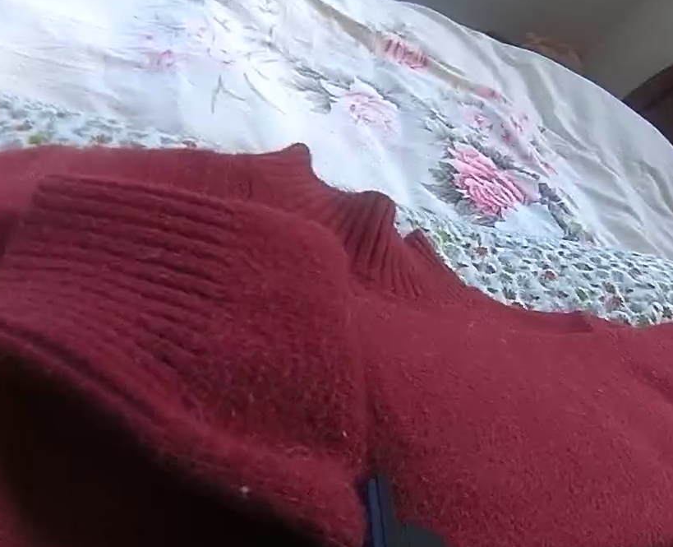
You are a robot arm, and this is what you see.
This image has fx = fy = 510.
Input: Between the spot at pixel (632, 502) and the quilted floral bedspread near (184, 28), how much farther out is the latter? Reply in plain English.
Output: Estimated 18.4 in.
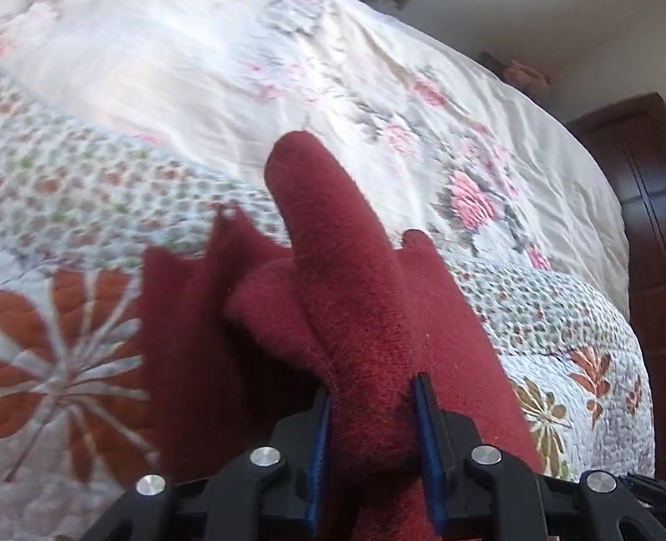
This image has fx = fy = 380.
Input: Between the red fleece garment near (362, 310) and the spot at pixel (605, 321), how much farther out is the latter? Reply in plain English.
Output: Estimated 15.1 in.
